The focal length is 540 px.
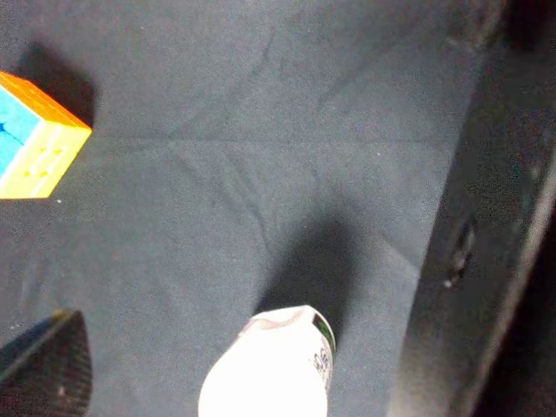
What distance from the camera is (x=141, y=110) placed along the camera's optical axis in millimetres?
352

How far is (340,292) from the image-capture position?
1.115 feet

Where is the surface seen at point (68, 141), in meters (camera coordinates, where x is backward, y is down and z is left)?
(-0.340, -0.042, 0.131)

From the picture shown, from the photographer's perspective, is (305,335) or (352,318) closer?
(305,335)

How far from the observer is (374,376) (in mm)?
339

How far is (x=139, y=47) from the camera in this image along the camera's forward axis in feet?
1.149

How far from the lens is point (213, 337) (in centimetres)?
35.3

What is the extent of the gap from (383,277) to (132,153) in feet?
0.591

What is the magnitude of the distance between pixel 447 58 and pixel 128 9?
20.3 centimetres

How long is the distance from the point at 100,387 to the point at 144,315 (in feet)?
0.197

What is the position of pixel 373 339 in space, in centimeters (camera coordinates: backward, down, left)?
(-33.8, 8.1, -5.9)

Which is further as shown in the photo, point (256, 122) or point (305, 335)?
point (256, 122)

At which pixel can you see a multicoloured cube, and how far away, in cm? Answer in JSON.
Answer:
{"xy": [29, 137], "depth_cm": 30.3}

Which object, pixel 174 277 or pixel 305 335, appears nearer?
pixel 305 335

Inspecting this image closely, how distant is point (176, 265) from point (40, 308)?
10.2cm

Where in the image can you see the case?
[501, 217]

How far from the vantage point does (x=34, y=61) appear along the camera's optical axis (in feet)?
1.187

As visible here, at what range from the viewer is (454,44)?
32.2cm

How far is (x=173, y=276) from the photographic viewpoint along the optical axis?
0.355 m
